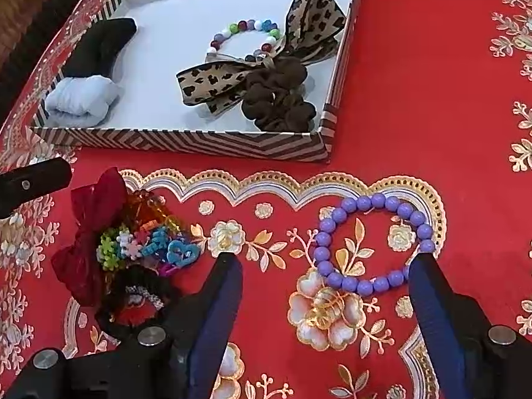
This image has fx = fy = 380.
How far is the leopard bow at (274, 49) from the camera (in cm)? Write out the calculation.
Real size: about 13.5 cm
Opposite edges: (196, 104), (338, 6)
Size in pixels = sqrt((338 - 196)^2 + (104 - 6)^2) = 173 px
Depth = focal length * real size / size in pixels = 380 * 13.5 / 173 = 29.7 cm
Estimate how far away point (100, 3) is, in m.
0.492
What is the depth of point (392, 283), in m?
0.203
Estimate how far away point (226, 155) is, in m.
0.278
